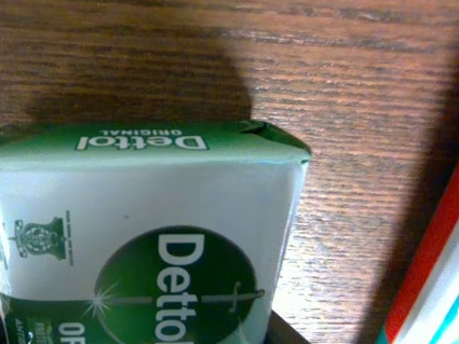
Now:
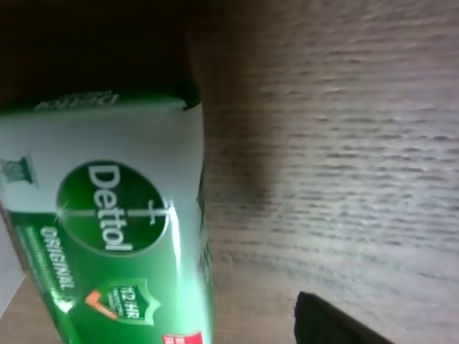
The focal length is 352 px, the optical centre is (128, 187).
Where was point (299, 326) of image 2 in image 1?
on the gripper
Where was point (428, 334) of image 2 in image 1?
out of view
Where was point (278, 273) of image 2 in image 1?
out of view
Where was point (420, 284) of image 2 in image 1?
out of view
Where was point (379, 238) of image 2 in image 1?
out of view
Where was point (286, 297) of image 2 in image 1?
out of view
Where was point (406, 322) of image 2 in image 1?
out of view
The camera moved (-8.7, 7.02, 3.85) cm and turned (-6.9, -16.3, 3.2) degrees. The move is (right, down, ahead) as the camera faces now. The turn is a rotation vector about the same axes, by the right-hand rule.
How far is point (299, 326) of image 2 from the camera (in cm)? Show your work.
In image 1: it moves with the camera, so can't triangulate
Depth ≈ 9.2 cm
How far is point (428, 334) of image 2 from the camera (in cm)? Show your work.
In image 1: out of view, so can't triangulate
Depth ≈ 12.6 cm
